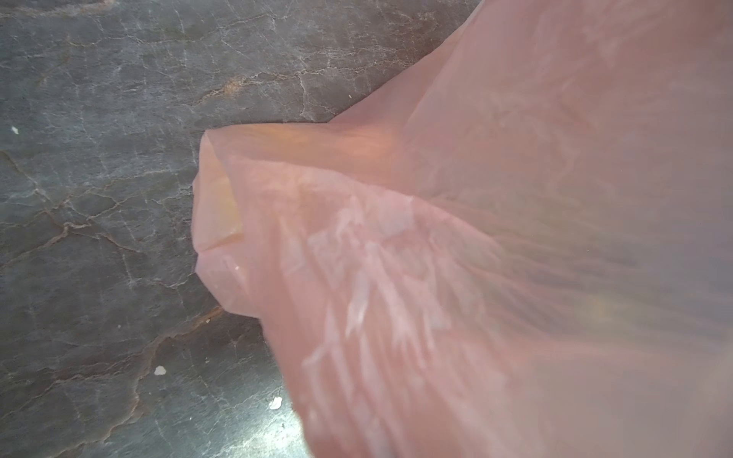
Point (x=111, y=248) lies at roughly 18 cm from the camera.
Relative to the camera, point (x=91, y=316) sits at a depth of 17 cm.
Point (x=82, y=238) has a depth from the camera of 17 cm.
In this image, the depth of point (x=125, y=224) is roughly 18 cm.
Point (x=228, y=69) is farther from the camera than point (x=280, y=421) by 4 cm.
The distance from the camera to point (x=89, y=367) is 16 cm.
